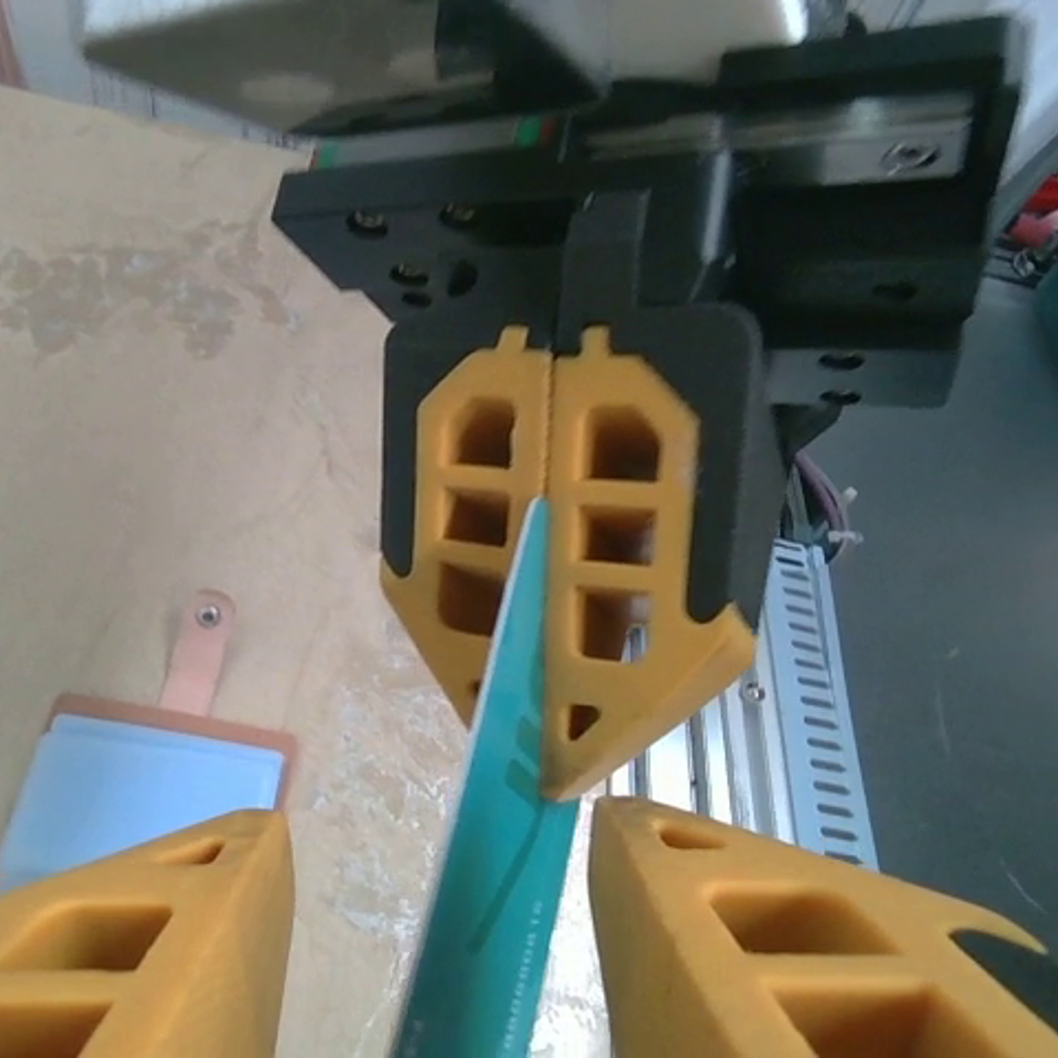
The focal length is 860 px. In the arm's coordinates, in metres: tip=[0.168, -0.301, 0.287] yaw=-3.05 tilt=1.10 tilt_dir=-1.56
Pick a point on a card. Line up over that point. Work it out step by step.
Card: pixel (501, 882)
Going straight down, the gripper lands at: (424, 851)
Gap right in the picture: about 0.012 m
Gap up in the picture: about 0.001 m
Picture right, in the arm's axes = (cos(yaw), sin(yaw)) = (cos(-3.05), sin(-3.05)) = (-0.996, -0.091)
Picture up, in the arm's axes = (-sin(yaw), cos(yaw)) = (0.091, -0.996)
Move = gap right * picture right + gap up * picture up = 0.012 * (-0.996, -0.091) + 0.001 * (0.091, -0.996) = (-0.012, -0.002) m
New position = tip + move = (0.168, -0.301) + (-0.012, -0.002) = (0.156, -0.303) m
Distance to move = sqrt((-0.012)^2 + (-0.002)^2) = 0.012 m
Lined up to begin with (within 0.02 m)? 0.012 < 0.02, so yes
